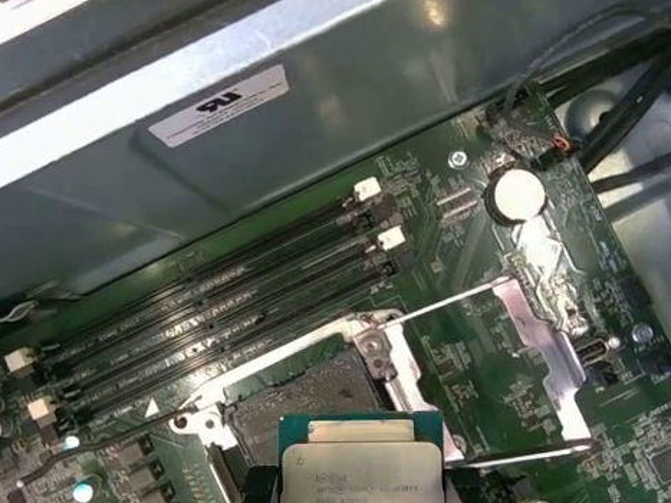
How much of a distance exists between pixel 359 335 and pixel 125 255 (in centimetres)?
9.4

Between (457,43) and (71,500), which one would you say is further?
(71,500)

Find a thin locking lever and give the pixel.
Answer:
(525, 459)

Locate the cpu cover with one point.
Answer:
(549, 337)

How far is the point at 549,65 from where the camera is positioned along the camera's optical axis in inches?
9.14

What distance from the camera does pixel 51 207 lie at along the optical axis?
13.1 cm

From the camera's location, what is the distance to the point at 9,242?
143mm

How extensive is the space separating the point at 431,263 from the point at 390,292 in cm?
2.0

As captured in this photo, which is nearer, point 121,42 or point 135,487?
point 121,42

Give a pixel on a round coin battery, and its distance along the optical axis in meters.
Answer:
(517, 191), 0.226 meters

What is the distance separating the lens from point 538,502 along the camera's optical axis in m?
0.21

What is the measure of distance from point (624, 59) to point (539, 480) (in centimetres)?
18.0

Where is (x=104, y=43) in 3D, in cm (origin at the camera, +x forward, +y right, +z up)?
(8.2, -3.3, 3.0)

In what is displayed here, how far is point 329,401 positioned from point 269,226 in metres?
0.07

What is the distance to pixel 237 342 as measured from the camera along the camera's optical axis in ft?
0.74

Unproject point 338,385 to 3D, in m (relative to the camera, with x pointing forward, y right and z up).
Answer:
(0.223, 0.001, -0.053)

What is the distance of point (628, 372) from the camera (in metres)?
0.23

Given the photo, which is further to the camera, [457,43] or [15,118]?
[457,43]

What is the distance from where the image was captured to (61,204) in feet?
0.44

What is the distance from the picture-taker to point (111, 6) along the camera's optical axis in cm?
8.1
